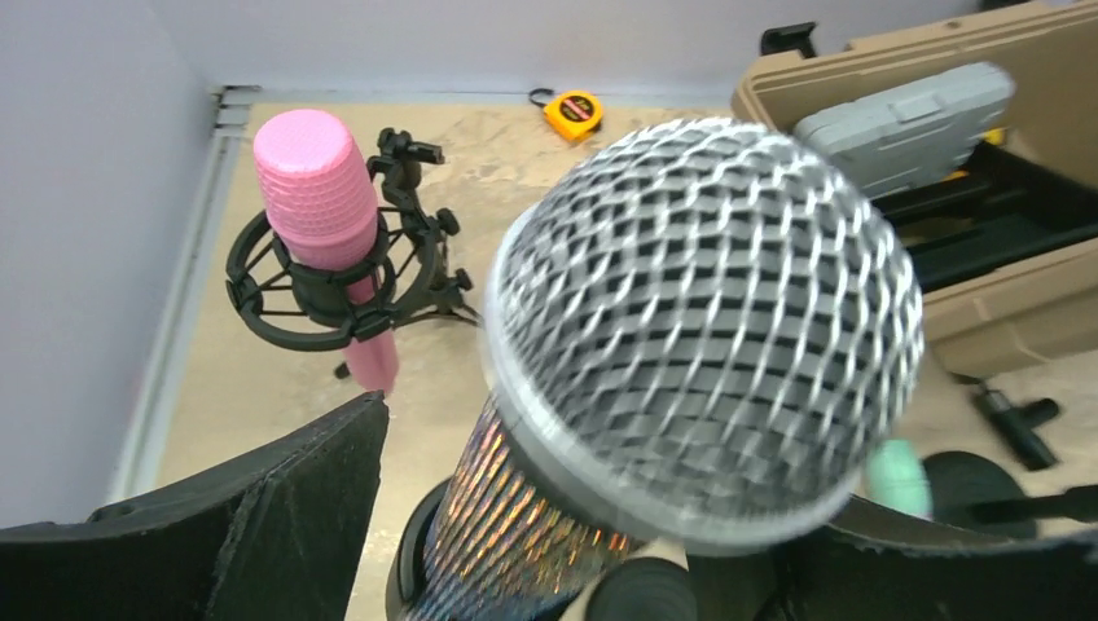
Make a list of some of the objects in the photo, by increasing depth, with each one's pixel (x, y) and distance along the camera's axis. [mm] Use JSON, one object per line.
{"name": "pink microphone", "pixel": [320, 197], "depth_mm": 215}
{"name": "beige plastic toolbox", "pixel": [1028, 312], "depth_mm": 273}
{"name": "mint green object", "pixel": [896, 480], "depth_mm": 460}
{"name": "black plastic part", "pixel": [958, 481], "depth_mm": 484}
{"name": "gray plastic case", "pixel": [917, 133], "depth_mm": 487}
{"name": "black plastic part", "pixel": [1009, 422], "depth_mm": 502}
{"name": "black plastic part", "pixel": [794, 38], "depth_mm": 506}
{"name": "black plastic part", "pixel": [1008, 208], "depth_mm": 550}
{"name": "yellow tape measure", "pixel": [575, 115], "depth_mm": 628}

